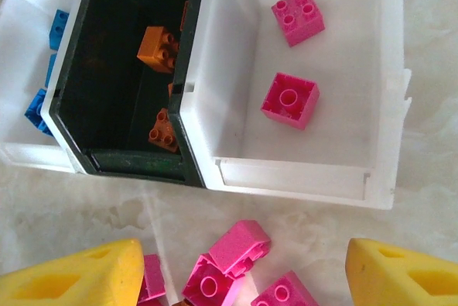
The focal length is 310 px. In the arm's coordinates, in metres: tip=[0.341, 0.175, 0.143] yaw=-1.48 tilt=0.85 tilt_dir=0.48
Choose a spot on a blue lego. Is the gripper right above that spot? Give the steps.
Blue lego: pixel (56, 32)
Where the gripper would land: (320, 244)
Error right in the image ≈ -0.241 m
Error up in the image ≈ 0.206 m
Image right, in the arm's axes = (cos(yaw), sin(yaw)) = (cos(-1.48), sin(-1.48)) = (0.091, -0.996)
Image up, in the arm's axes = (-sin(yaw), cos(yaw)) = (0.996, 0.091)
Move = error right · image right + error up · image up = -0.241 · (0.091, -0.996) + 0.206 · (0.996, 0.091) = (0.183, 0.259) m
Target = tip + move = (0.341, 0.175) + (0.183, 0.259) = (0.524, 0.434) m
Length of the move = √(0.183² + 0.259²) = 0.317 m
Lined up (within 0.02 m)? 0.317 ≥ 0.02, so no
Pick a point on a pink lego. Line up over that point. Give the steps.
Pink lego: pixel (299, 15)
Where the gripper would land: (320, 244)
Error right in the image ≈ 0.002 m
Error up in the image ≈ 0.168 m
Image right, in the arm's axes = (cos(yaw), sin(yaw)) = (cos(-1.48), sin(-1.48)) = (0.091, -0.996)
Image up, in the arm's axes = (-sin(yaw), cos(yaw)) = (0.996, 0.091)
Move = error right · image right + error up · image up = 0.002 · (0.091, -0.996) + 0.168 · (0.996, 0.091) = (0.168, 0.013) m
Target = tip + move = (0.341, 0.175) + (0.168, 0.013) = (0.509, 0.188) m
Length of the move = √(0.168² + 0.013²) = 0.169 m
Already lined up (within 0.02 m)? 0.169 ≥ 0.02, so no
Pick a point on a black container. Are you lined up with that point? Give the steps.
Black container: pixel (109, 97)
Where the gripper would land: (320, 244)
Error right in the image ≈ -0.168 m
Error up in the image ≈ 0.125 m
Image right, in the arm's axes = (cos(yaw), sin(yaw)) = (cos(-1.48), sin(-1.48)) = (0.091, -0.996)
Image up, in the arm's axes = (-sin(yaw), cos(yaw)) = (0.996, 0.091)
Move = error right · image right + error up · image up = -0.168 · (0.091, -0.996) + 0.125 · (0.996, 0.091) = (0.109, 0.179) m
Target = tip + move = (0.341, 0.175) + (0.109, 0.179) = (0.450, 0.354) m
Length of the move = √(0.109² + 0.179²) = 0.210 m
Lined up (within 0.02 m)? 0.210 ≥ 0.02, so no
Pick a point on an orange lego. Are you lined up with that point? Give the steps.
Orange lego: pixel (158, 52)
Where the gripper would land: (320, 244)
Error right in the image ≈ -0.122 m
Error up in the image ≈ 0.162 m
Image right, in the arm's axes = (cos(yaw), sin(yaw)) = (cos(-1.48), sin(-1.48)) = (0.091, -0.996)
Image up, in the arm's axes = (-sin(yaw), cos(yaw)) = (0.996, 0.091)
Move = error right · image right + error up · image up = -0.122 · (0.091, -0.996) + 0.162 · (0.996, 0.091) = (0.150, 0.136) m
Target = tip + move = (0.341, 0.175) + (0.150, 0.136) = (0.491, 0.311) m
Length of the move = √(0.150² + 0.136²) = 0.202 m
Lined up (within 0.02 m)? 0.202 ≥ 0.02, so no
